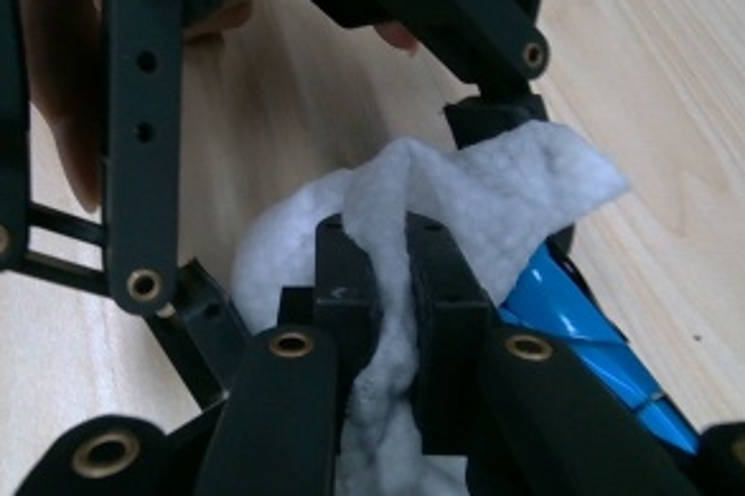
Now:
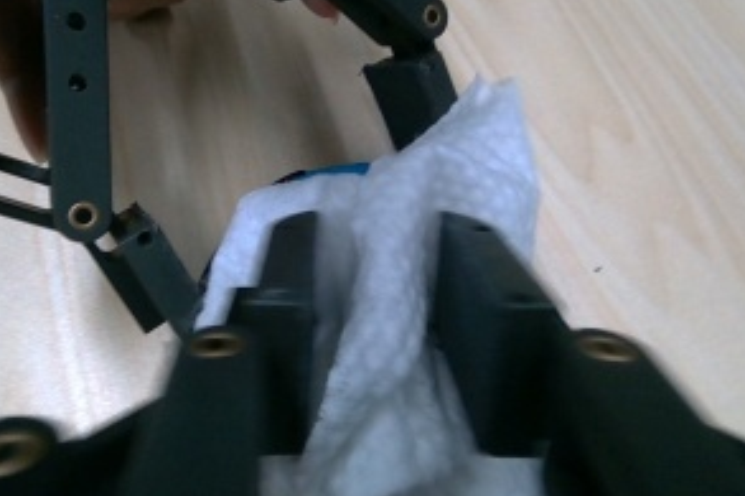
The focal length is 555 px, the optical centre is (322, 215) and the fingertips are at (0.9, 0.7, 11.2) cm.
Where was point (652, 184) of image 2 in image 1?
out of view
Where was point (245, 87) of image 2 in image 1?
[302, 119]
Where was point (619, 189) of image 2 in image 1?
[716, 245]
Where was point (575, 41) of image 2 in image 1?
[659, 77]
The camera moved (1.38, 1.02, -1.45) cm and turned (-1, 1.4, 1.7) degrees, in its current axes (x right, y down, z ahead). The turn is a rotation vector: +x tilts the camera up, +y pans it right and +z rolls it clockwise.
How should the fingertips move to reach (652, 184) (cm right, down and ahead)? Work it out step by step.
Same point in image 1: out of view, so can't triangulate
Depth ≈ 16.8 cm
Right of the camera = (x − centre x) × depth ÷ focal length = (652 − 322) × 16.8 ÷ 555 = 10.0 cm
Down from the camera = (y − centre y) × depth ÷ focal length = (184 − 215) × 16.8 ÷ 555 = -0.9 cm
From the fingertips = (right, down, depth) − fingertips = (10.0, -0.9, 16.8) − (0.9, 0.7, 11.2) = (9.1, -1.6, 5.6) cm
Between the fingers? no
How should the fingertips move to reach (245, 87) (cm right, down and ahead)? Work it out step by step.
Same point in image 1: (302, 119)
Lens distortion: small
With the camera's turn undone = (302, 119) rotated by (1, -1.4, -1.7) degrees = (285, 110)
Parallax in x = 285 − 245 = 40 px
Pixels from centre = 285 − 322 = -37 px
Depth = (focal length × move right − pixels from centre × move ahead) ÷ parallax = (555 × 1.38 − (-37) × (-1.45)) ÷ 40 = (765.9 − 53.65) ÷ 40 = 712.25 ÷ 40 = 17.8 cm
Right of the camera = (x − centre x) × depth ÷ focal length = (245 − 322) × 17.8 ÷ 555 = -2.5 cm
Down from the camera = (y − centre y) × depth ÷ focal length = (87 − 215) × 17.8 ÷ 555 = -4.1 cm
From the fingertips = (right, down, depth) − fingertips = (-2.5, -4.1, 17.8) − (0.9, 0.7, 11.2) = (-3.4, -4.8, 6.6) cm
Between the fingers? no
